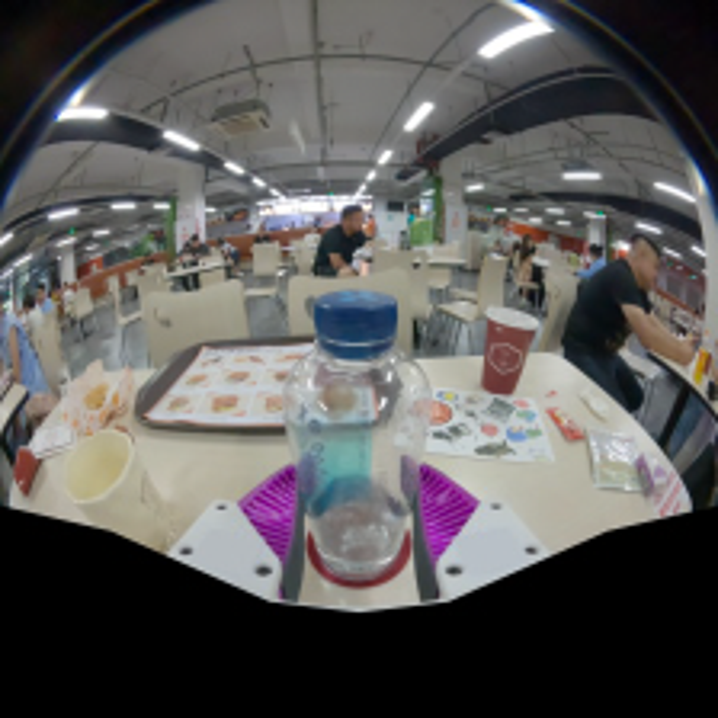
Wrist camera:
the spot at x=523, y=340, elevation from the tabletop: 98 mm
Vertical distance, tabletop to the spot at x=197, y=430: 0 mm
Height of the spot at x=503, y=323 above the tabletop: 116 mm
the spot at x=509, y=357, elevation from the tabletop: 67 mm
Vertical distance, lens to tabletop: 233 mm
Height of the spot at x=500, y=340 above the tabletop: 90 mm
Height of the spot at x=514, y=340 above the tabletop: 96 mm
